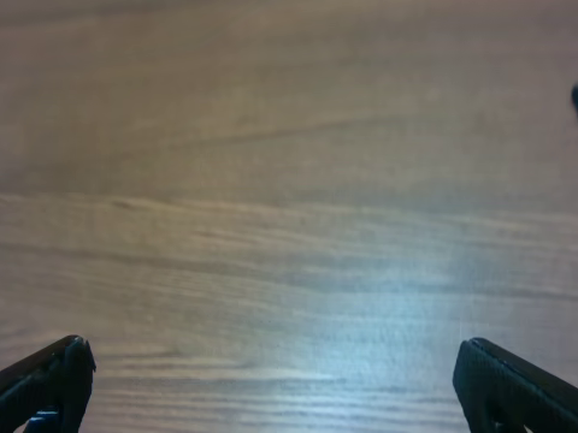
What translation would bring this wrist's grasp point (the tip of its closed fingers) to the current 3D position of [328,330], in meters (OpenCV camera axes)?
(0.039, 0.067, 0.257)

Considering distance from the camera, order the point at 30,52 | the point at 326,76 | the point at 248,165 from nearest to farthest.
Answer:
the point at 248,165
the point at 326,76
the point at 30,52

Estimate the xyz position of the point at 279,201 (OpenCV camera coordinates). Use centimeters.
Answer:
(-1.0, -1.6, 42.4)

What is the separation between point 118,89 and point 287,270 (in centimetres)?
39.7

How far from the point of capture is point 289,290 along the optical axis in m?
0.375

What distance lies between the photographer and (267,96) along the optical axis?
19.64 inches

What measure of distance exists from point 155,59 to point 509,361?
0.623 meters

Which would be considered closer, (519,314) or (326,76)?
(519,314)

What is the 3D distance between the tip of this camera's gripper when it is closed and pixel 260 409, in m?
0.272

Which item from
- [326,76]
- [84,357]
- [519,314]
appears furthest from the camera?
[326,76]

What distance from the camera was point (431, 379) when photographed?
318mm

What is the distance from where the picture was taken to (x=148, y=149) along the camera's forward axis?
1.640 ft

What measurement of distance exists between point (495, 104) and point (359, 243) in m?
0.216

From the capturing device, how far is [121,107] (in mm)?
551

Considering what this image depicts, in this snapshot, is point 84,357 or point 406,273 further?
point 406,273

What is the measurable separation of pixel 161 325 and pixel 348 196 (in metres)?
0.230

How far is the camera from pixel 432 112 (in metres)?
0.436

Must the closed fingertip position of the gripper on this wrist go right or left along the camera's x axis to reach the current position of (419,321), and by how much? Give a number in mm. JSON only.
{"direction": "right", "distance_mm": 116}

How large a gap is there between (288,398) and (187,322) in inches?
4.80

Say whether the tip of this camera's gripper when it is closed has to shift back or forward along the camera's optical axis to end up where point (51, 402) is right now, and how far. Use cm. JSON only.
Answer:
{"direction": "back", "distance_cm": 1.8}

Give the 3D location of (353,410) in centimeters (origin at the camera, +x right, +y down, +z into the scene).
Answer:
(5.2, 15.8, 31.8)

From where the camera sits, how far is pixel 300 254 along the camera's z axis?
0.390 meters

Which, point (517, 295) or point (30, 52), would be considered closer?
point (517, 295)

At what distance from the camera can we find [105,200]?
0.476m

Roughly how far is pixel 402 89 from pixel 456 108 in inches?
2.58

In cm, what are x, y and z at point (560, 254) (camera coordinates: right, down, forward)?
(23.2, 3.2, 34.1)

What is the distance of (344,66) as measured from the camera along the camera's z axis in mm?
495
